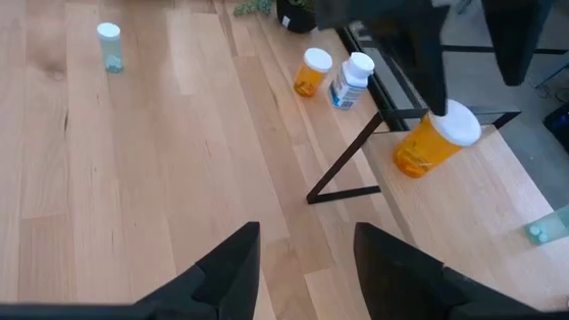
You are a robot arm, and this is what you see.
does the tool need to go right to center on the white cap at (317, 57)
yes
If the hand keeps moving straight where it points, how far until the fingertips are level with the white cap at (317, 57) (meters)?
Around 0.442 m forward.
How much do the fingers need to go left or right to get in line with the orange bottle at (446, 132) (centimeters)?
My estimate is 12.7 cm right.
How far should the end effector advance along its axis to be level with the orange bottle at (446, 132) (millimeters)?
168 mm from the fingertips.
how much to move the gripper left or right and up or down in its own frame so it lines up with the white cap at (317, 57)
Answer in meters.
It's 0.051 m right and 0.057 m up.
